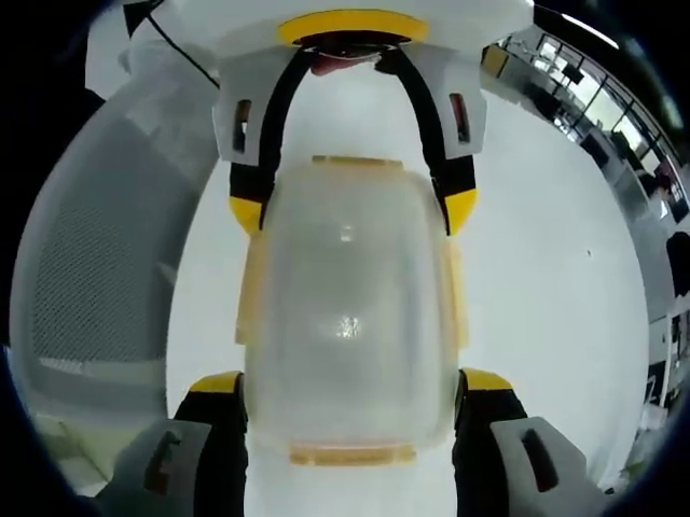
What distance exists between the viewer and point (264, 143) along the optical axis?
3.66 inches

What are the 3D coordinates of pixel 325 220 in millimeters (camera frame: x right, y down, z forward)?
(-18, -34, 168)

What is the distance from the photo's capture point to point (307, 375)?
0.13 m

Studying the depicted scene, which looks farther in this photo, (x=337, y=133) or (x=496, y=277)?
(x=337, y=133)

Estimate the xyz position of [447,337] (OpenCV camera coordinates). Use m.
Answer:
(0.069, 0.050, 0.142)

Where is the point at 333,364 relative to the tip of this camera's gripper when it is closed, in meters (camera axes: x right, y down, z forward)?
(-0.021, 0.007, 0.006)

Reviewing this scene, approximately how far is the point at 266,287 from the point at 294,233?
0.04 meters

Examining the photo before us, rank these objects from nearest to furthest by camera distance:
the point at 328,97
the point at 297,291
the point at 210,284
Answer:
the point at 297,291
the point at 210,284
the point at 328,97

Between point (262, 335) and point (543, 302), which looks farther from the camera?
point (543, 302)

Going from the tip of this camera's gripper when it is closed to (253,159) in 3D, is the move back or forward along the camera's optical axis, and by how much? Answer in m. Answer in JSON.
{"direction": "back", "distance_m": 0.032}

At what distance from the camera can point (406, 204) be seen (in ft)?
0.57

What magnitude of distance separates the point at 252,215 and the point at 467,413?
0.506 feet

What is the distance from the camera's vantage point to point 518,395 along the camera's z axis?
0.15 metres

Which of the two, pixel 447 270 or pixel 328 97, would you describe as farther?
pixel 328 97

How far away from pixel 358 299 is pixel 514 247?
0.667ft

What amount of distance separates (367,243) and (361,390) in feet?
0.34

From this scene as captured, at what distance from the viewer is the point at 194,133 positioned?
8.56 inches

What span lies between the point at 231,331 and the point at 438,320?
162 millimetres

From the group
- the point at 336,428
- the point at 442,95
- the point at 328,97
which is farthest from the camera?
the point at 328,97

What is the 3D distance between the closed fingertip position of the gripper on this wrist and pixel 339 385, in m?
0.03

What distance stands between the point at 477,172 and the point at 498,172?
4.9 centimetres

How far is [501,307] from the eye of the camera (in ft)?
0.62

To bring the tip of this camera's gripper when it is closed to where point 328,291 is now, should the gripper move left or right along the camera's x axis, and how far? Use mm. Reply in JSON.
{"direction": "left", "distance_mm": 25}

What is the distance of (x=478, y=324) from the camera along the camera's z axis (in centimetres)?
18.1

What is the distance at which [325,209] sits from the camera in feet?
0.56

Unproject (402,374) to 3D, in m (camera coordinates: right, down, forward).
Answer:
(0.035, 0.070, 0.132)

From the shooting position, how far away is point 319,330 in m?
0.14
